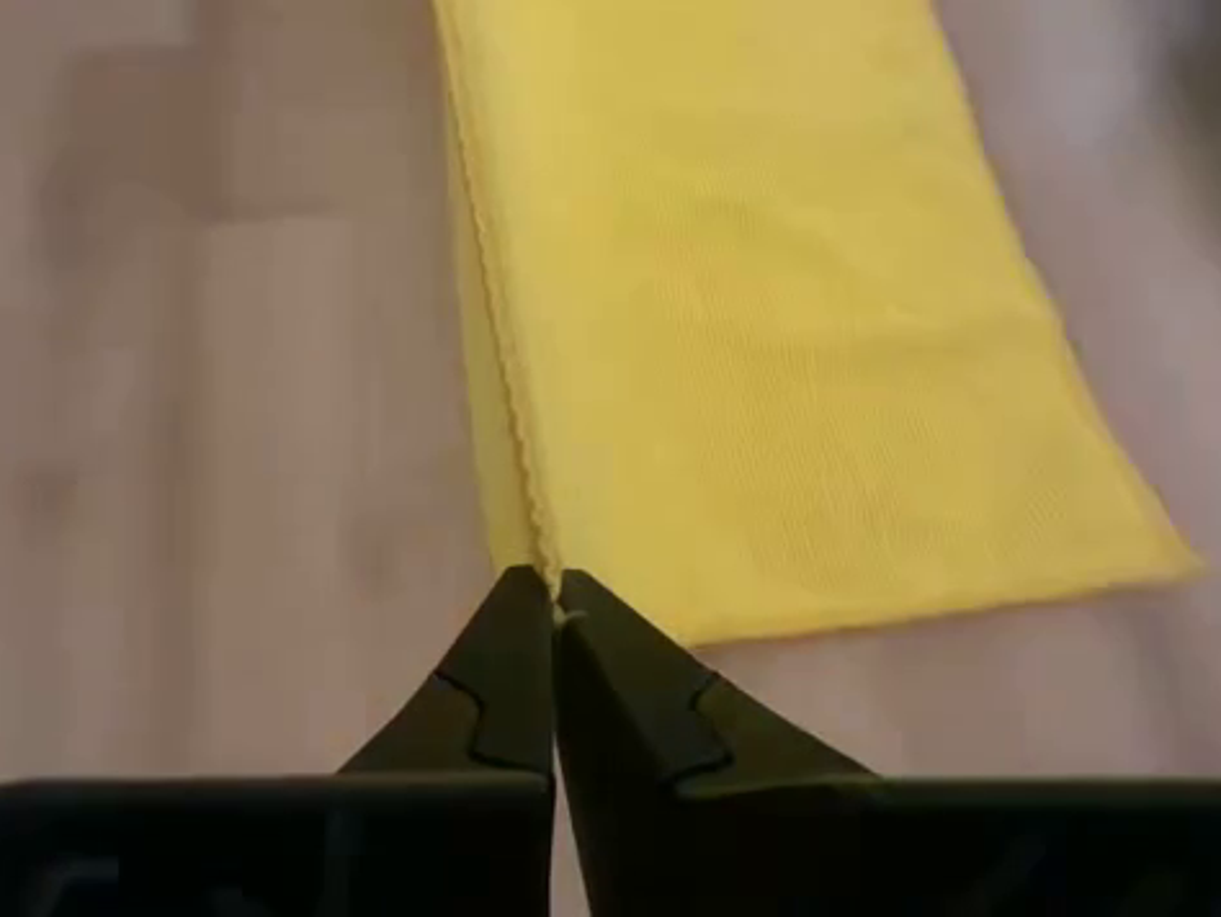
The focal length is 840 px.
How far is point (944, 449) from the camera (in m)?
0.24
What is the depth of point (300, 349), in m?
0.25
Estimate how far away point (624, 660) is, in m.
0.08
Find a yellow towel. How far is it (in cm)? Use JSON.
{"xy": [794, 441], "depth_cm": 23.8}
